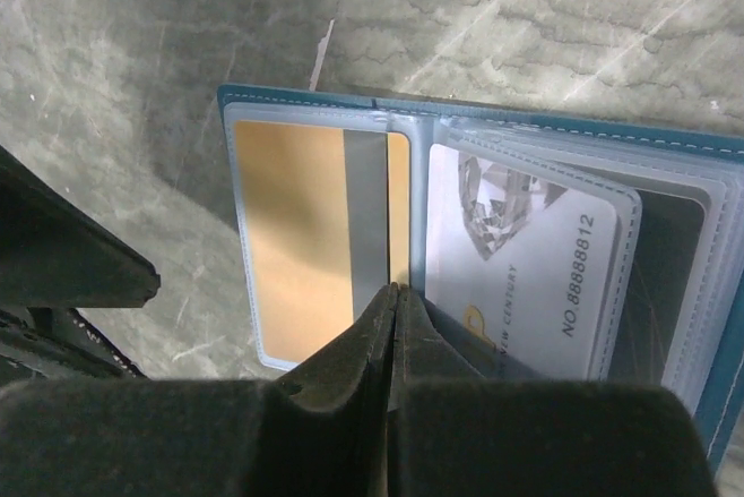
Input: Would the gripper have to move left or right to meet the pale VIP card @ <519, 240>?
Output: right
